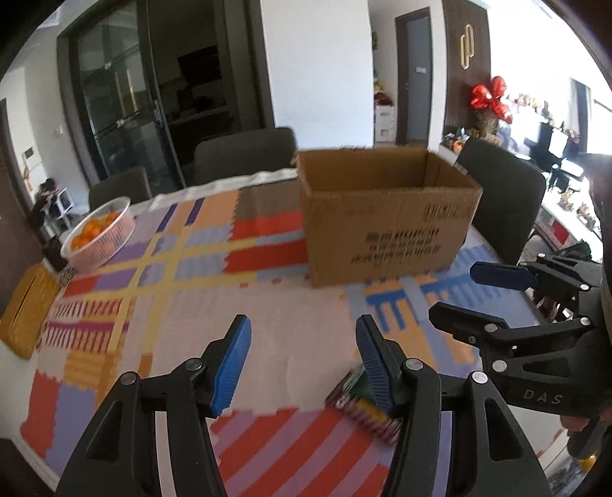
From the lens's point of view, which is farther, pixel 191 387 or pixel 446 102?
pixel 446 102

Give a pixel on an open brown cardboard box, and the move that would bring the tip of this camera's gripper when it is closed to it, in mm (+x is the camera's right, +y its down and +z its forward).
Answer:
(386, 225), offset (97, -74, 127)

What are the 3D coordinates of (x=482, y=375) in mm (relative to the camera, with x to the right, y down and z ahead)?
(63, 41, 57)

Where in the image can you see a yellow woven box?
[27, 309]

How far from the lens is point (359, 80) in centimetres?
105.1

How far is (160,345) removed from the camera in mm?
276

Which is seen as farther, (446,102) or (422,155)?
(446,102)

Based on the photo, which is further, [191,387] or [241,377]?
[241,377]

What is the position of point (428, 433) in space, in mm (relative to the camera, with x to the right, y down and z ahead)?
(32, 45, 42)

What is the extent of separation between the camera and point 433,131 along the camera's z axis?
207.0 cm

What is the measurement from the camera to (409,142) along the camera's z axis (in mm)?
3102

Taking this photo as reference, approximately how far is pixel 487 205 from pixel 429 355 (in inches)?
26.03

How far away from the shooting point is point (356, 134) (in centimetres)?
130.0

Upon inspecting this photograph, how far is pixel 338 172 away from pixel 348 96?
1.147 metres

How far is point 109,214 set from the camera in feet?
1.549

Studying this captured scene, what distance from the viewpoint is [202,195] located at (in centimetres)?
60.9

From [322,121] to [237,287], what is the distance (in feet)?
4.117

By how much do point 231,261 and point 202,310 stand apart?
4.11 inches

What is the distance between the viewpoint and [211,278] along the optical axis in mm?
366
